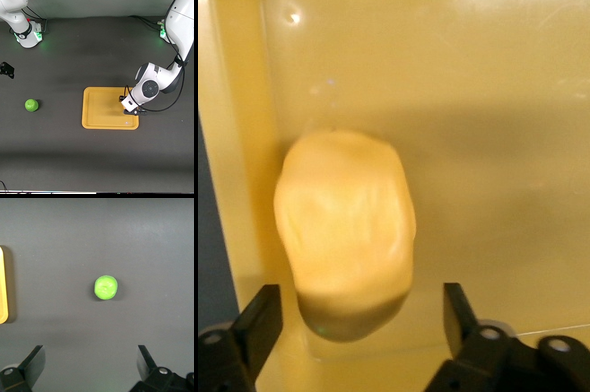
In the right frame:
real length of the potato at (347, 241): 10 cm
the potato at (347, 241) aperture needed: 6 cm
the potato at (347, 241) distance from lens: 15 cm
